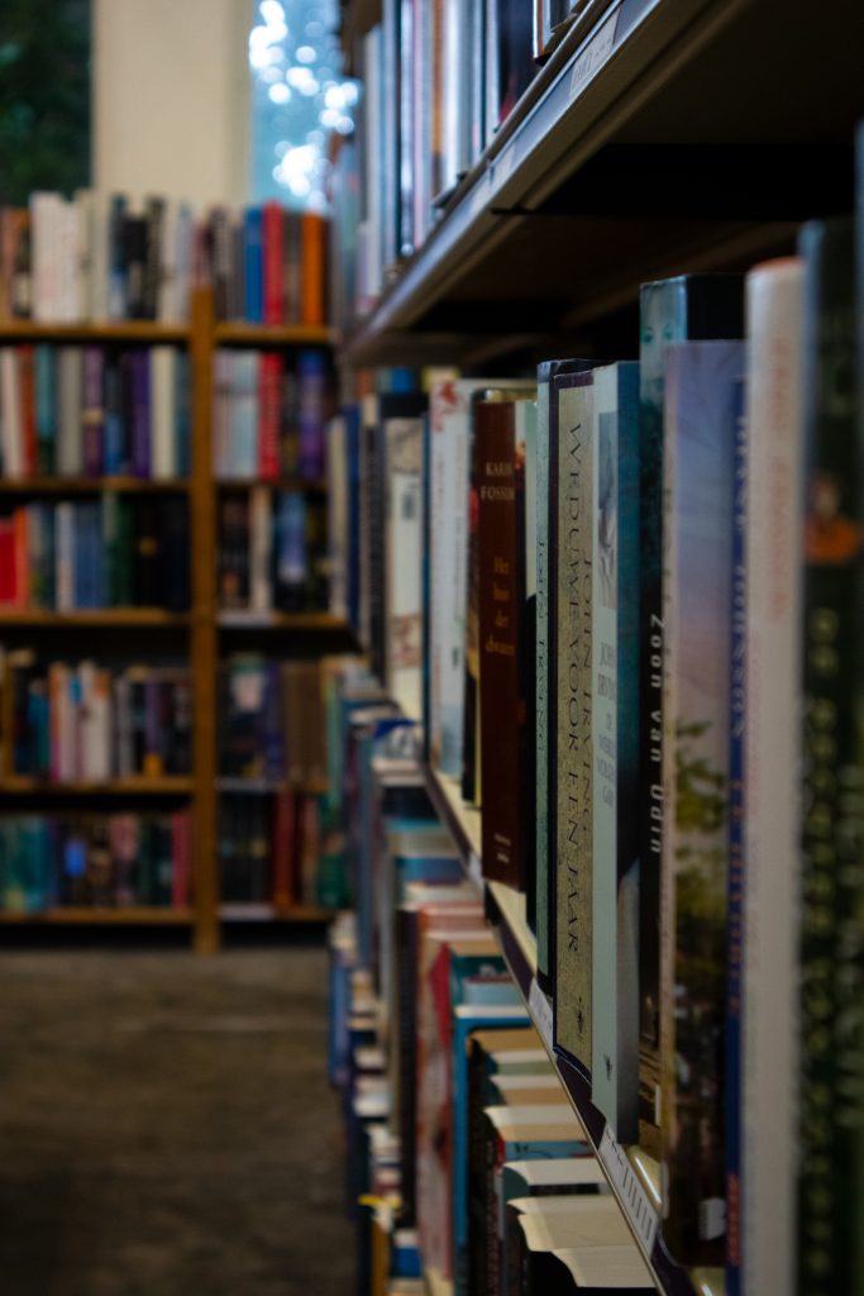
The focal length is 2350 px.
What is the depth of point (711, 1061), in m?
0.580
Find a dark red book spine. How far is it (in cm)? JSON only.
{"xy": [499, 638], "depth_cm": 88.1}
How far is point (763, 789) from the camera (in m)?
0.531
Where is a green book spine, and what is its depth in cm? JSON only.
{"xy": [576, 720], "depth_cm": 70.0}
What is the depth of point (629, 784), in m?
0.649
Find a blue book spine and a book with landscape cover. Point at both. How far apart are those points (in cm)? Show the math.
Blue book spine: pixel (739, 847), depth ≈ 55.9 cm
Book with landscape cover: pixel (693, 790), depth ≈ 57.1 cm
Gap across the image ≈ 1.6 cm
Depth gap = 57.1 − 55.9 = 1.2 cm
Distance = √(gap across the image² + depth gap²) = √(1.6² + 1.2²) = 2.0 cm
